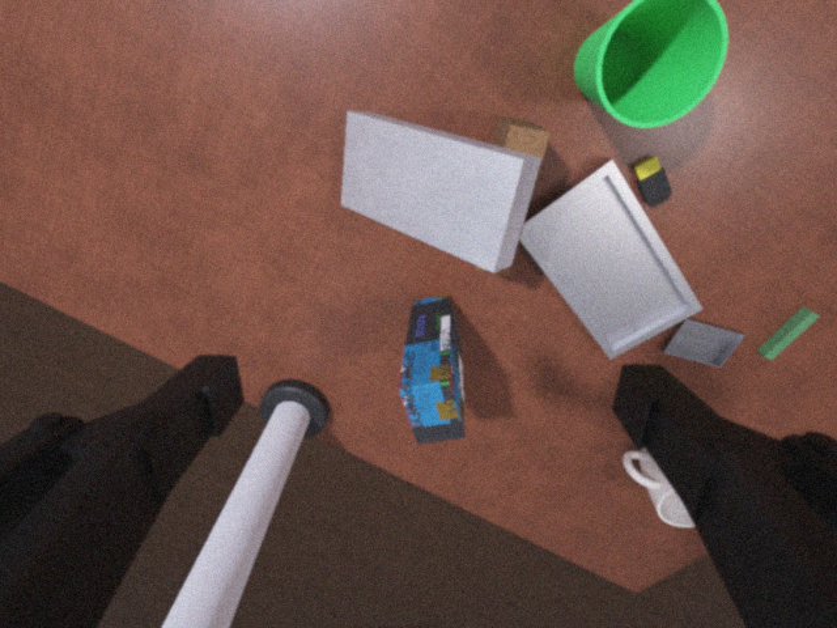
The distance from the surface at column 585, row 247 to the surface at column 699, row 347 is 196 mm.
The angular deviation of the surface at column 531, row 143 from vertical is 90 degrees.
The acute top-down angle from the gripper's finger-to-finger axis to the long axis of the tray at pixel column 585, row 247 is 49 degrees.
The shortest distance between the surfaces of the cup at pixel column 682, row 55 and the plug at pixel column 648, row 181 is 64 mm.
